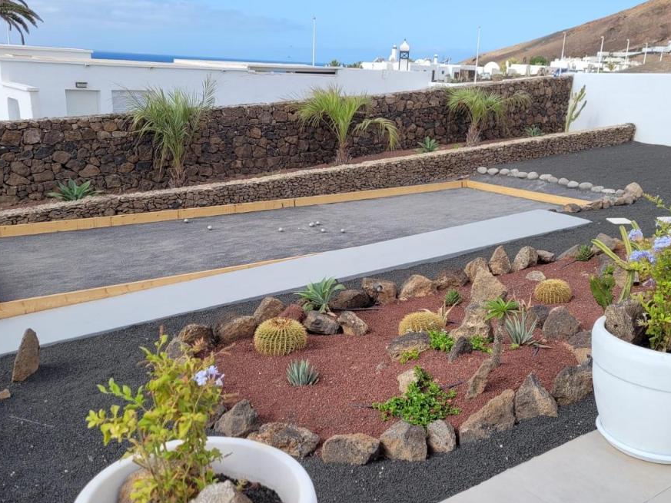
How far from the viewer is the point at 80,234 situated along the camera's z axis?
9.42m

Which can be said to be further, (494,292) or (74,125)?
(74,125)

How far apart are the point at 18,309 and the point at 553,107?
14.7 meters

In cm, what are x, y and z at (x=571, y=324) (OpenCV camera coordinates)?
(176, 54, 476)

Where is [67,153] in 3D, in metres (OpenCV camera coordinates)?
(-4.56, -1.66, 11.39)

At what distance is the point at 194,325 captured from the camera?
5100 millimetres

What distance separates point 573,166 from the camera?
43.6 feet

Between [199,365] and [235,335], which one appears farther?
[235,335]

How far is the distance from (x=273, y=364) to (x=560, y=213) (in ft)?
18.6

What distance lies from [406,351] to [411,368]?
239 millimetres

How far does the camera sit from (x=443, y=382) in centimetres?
420

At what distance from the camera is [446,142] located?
15.3 meters

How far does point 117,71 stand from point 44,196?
20.4 feet

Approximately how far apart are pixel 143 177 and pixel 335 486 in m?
9.77

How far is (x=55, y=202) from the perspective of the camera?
34.5 feet

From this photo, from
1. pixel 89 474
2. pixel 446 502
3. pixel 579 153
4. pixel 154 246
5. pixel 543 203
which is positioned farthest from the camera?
pixel 579 153

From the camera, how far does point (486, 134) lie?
15824 mm

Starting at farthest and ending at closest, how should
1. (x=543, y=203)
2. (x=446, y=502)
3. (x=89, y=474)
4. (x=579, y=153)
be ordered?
1. (x=579, y=153)
2. (x=543, y=203)
3. (x=89, y=474)
4. (x=446, y=502)

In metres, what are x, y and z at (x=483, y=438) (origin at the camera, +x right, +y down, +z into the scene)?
(0.82, 1.04, 3.55)

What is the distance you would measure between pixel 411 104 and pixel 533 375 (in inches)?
451

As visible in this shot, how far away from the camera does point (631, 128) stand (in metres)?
16.1

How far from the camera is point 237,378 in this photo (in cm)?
455
